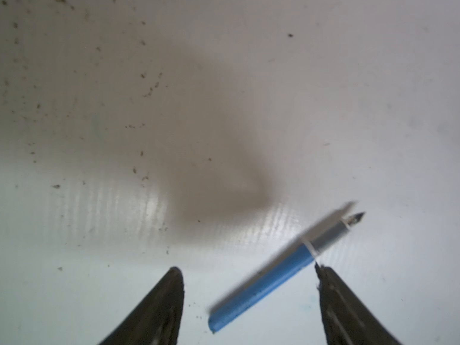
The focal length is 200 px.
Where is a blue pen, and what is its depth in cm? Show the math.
Position in the image: (303, 256)
Opposite edges: (210, 328), (357, 213)
Span in the image = √((357 - 210)² + (328 - 213)²) = 187 px
True span ≈ 12.4 cm
Distance = focal length · true span / span in the image = 200 · 12.4 / 187 = 13.3 cm
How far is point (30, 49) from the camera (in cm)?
8.9
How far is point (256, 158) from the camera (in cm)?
12.0
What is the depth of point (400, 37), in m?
0.121
